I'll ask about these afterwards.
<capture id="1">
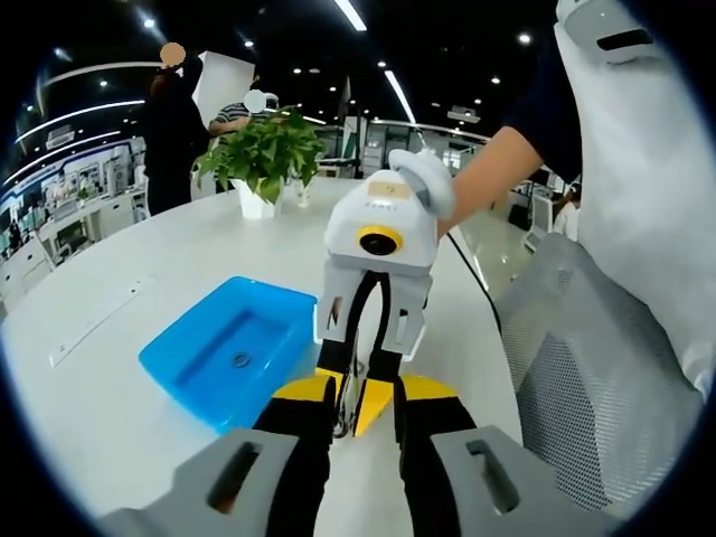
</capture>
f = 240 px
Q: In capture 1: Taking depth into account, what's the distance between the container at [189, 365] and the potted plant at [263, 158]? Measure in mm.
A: 527 millimeters.
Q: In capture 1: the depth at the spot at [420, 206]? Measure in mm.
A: 134 millimeters.
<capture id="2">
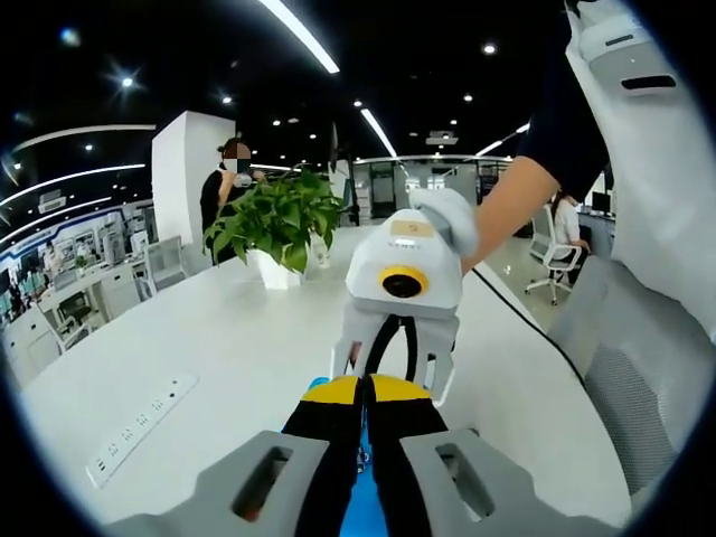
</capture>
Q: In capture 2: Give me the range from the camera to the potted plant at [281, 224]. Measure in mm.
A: 548 millimeters.
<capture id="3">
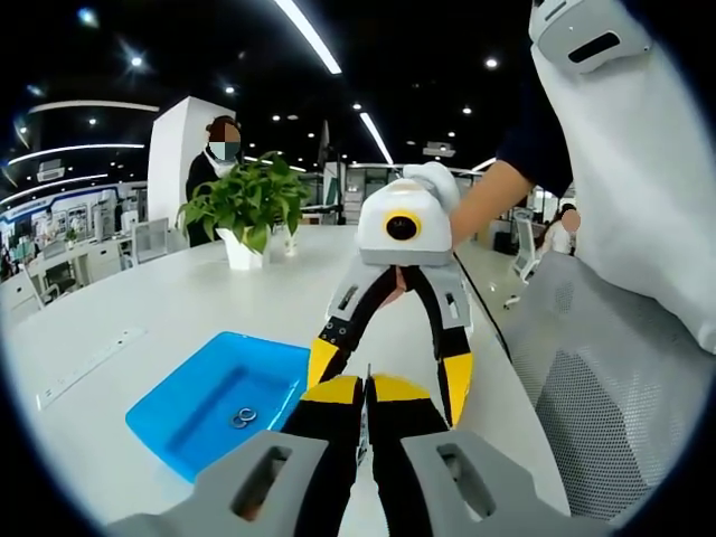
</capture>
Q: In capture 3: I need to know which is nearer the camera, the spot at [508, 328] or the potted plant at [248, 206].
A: The spot at [508, 328].
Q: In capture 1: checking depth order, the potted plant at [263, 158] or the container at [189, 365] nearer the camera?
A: The container.
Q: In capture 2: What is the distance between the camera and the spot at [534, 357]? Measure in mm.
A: 274 millimeters.
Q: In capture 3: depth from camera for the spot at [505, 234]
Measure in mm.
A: 4371 millimeters.
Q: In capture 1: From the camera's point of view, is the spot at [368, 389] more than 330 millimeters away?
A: No.
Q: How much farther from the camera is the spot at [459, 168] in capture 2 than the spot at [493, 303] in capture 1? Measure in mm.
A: 4665 millimeters.
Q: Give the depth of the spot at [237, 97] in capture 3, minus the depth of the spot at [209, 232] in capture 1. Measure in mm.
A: 1994 millimeters.
